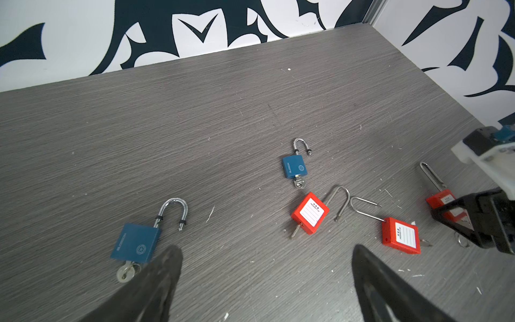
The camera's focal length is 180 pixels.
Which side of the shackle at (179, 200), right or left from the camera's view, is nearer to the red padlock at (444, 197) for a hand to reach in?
right
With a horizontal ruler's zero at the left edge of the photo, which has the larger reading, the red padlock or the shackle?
the red padlock
